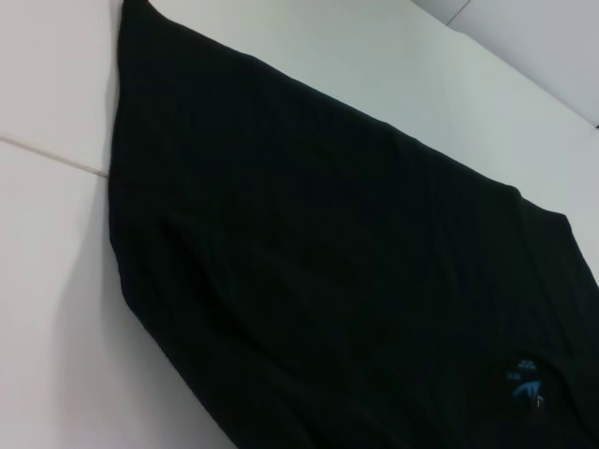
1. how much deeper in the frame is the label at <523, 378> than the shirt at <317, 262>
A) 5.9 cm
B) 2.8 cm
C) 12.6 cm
A
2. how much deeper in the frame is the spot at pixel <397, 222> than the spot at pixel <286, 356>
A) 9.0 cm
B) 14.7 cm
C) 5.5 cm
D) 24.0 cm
B
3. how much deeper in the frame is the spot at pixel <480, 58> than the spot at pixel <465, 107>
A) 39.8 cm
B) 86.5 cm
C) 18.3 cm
C
